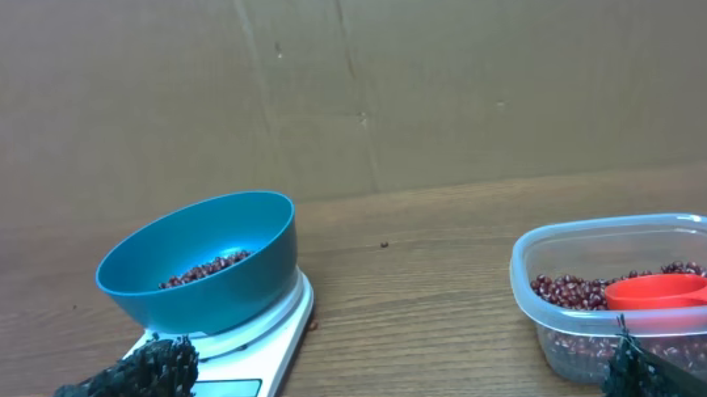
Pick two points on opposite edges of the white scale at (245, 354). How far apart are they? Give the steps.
Real size ≈ 8.2 cm
Edge pixels: (189, 335), (283, 375)
Apparent size = √((283 − 189)² + (375 − 335)²) = 102 px
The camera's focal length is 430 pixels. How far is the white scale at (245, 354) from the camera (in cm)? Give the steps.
Distance from the camera = focal length × real size ÷ apparent size = 430 × 8.2 ÷ 102 = 34.6 cm
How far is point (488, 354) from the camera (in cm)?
33.0
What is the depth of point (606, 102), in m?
0.554
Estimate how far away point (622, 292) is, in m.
0.292
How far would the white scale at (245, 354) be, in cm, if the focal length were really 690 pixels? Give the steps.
Distance from the camera = focal length × real size ÷ apparent size = 690 × 8.2 ÷ 102 = 55.5 cm
